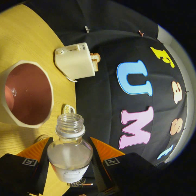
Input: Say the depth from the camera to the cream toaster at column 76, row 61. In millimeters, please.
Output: 331
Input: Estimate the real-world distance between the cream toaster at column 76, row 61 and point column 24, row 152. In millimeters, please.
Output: 370
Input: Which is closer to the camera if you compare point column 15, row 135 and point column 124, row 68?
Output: point column 15, row 135
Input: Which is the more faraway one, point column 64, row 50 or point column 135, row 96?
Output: point column 135, row 96
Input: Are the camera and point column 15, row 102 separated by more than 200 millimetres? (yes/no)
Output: No
